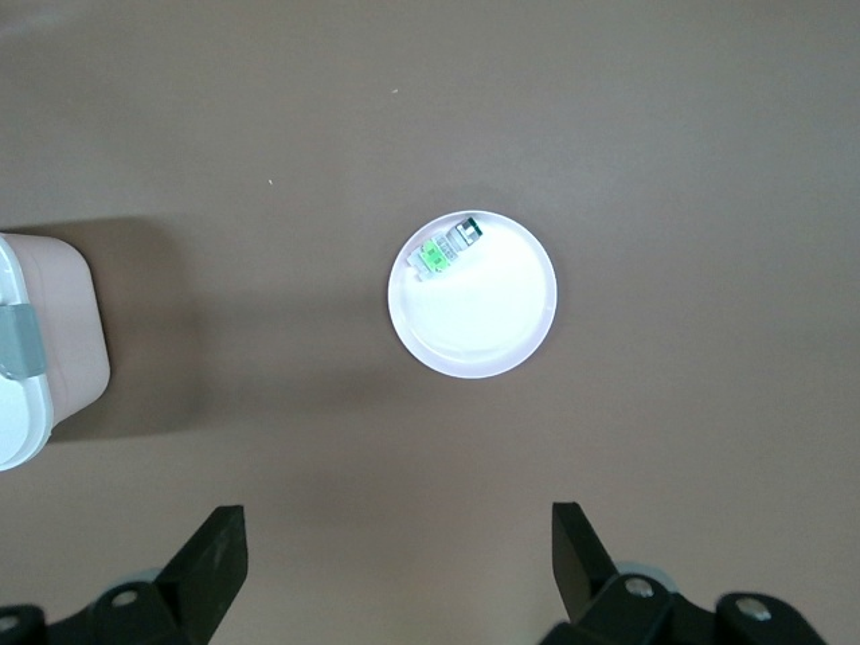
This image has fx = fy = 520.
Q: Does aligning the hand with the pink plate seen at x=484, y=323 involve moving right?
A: yes
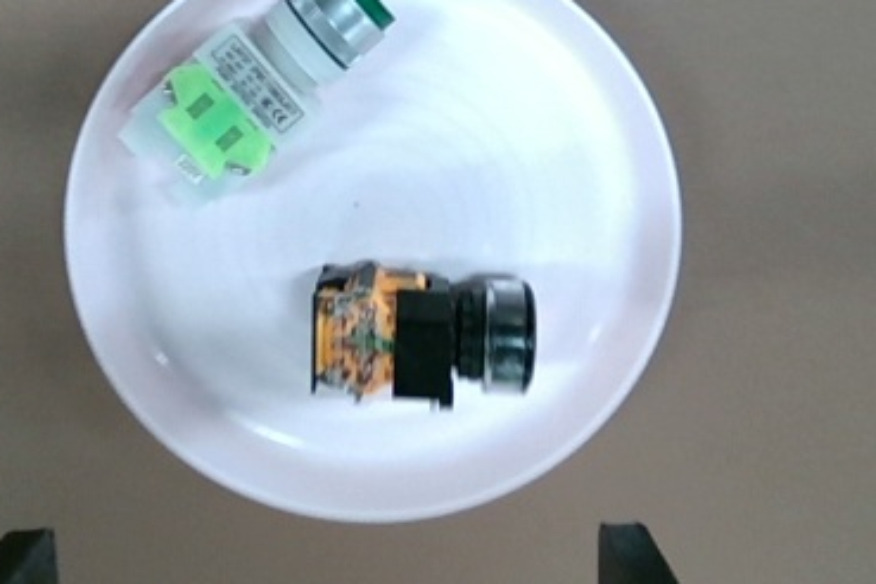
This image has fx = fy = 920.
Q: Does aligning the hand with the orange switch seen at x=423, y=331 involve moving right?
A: yes
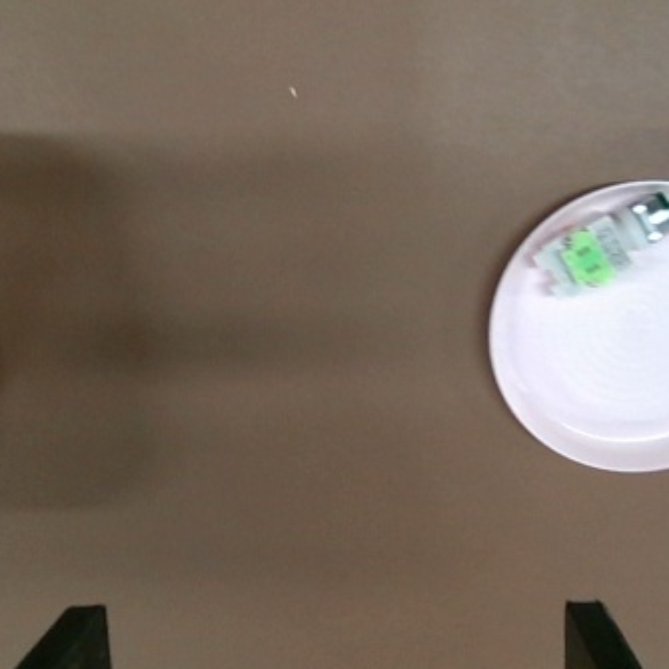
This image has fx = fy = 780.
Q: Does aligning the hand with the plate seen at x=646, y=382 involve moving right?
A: yes
